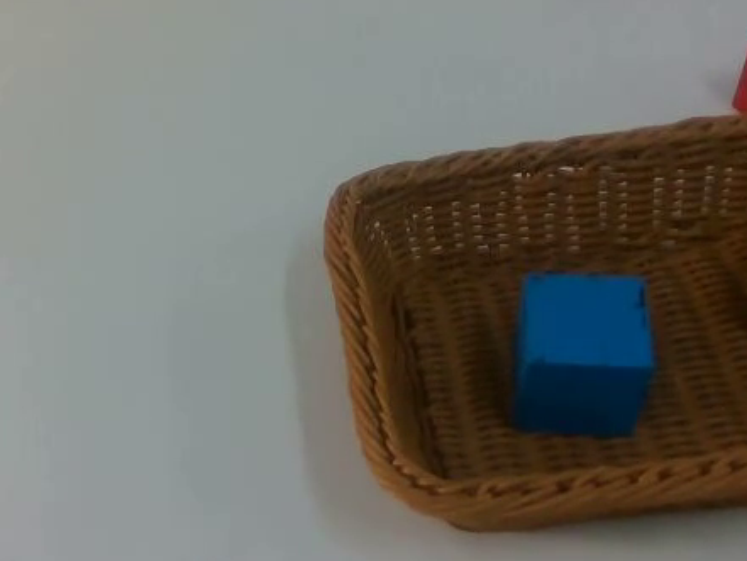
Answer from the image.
<question>Give me the range from the camera to the basket at (353, 295).</question>
<answer>Approximately 44.8 cm</answer>
<question>How much is the width of the blue cube at (585, 351)?</question>
<answer>Approximately 5.4 cm</answer>
